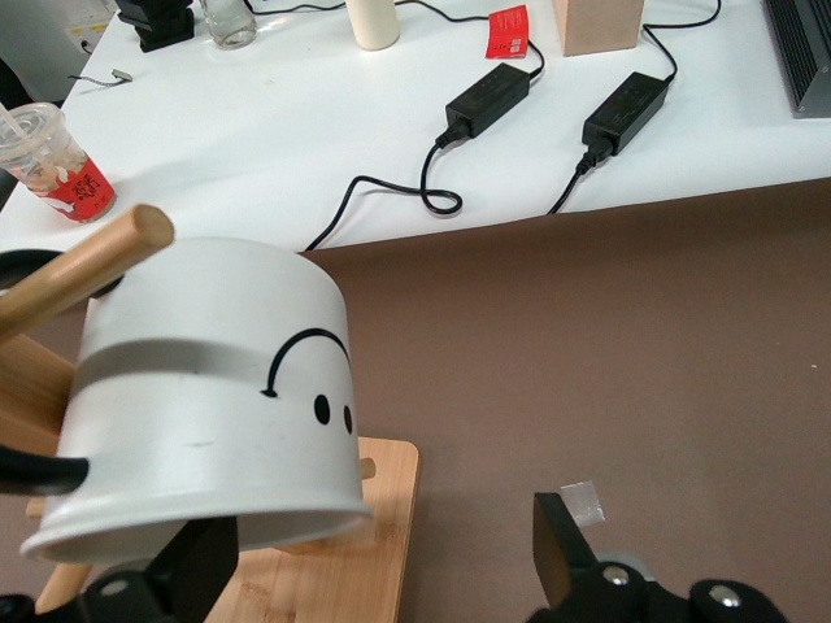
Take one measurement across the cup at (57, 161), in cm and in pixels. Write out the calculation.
Real span ≈ 7.2 cm
Endpoints: (24, 184), (79, 147)
Span in pixels = √((79 - 24)² + (184 - 147)²) = 66 px
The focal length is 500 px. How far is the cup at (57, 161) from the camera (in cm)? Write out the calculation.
Depth = focal length · real span / span in pixels = 500 · 7.2 / 66 = 54.5 cm
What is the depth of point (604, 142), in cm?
54.4
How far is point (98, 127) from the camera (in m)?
0.742
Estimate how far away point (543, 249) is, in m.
0.493
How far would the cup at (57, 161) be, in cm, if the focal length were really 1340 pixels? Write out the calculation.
Depth = focal length · real span / span in pixels = 1340 · 7.2 / 66 = 146.2 cm
